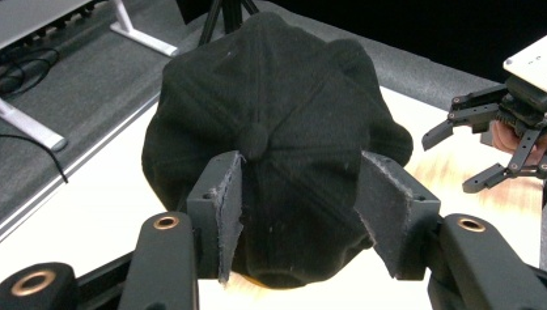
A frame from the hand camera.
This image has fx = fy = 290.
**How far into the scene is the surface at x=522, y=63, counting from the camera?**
0.268m.

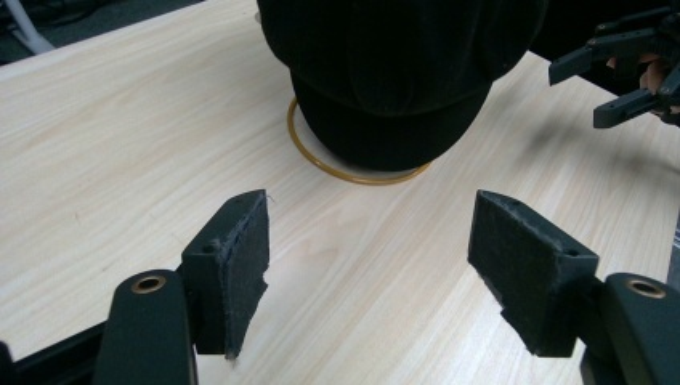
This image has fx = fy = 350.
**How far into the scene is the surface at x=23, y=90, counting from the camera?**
0.326m.

